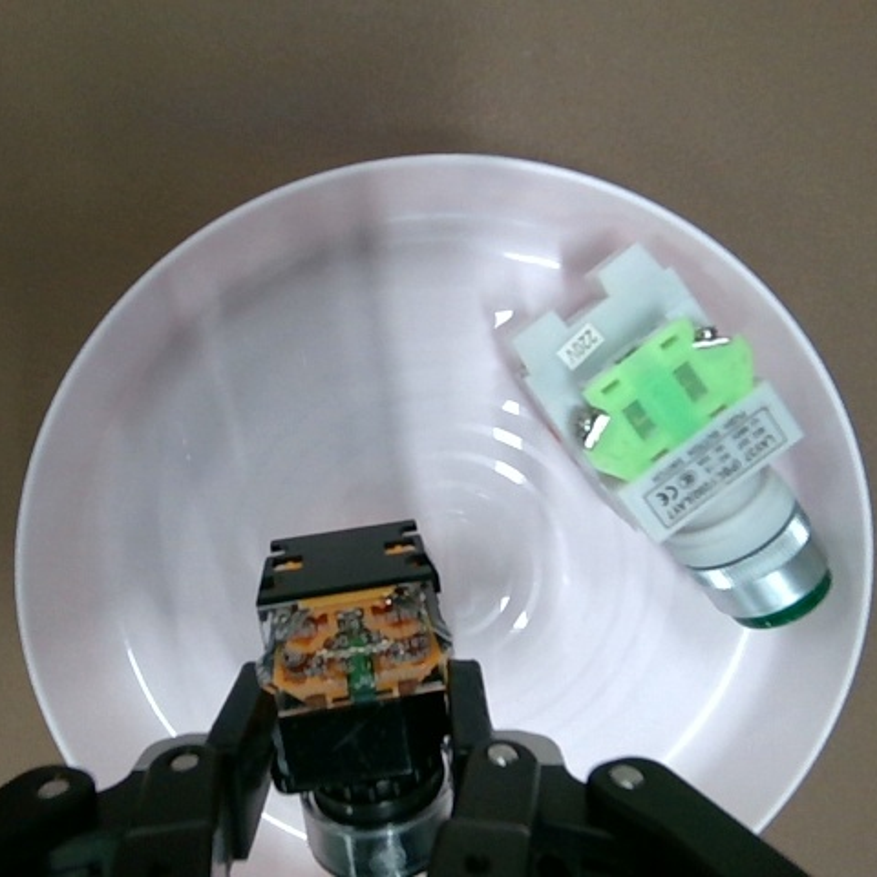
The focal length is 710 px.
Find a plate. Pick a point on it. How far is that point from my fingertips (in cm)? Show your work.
Where the fingertips would meet: pixel (359, 698), depth ≈ 16.4 cm
Plate: pixel (302, 375), depth ≈ 15.7 cm
Ahead = object depth − fingertip depth = 15.7 − 16.4 = -0.7 cm
Right of the fingertips ≈ -1.2 cm
Down from the fingertips ≈ -7.4 cm
Total distance = √(ahead² + right² + down²) = √((-0.7)² + (-1.2)² + (-7.4)²) = 7.5 cm
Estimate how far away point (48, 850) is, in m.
0.101
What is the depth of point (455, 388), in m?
0.159
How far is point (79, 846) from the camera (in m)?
0.104
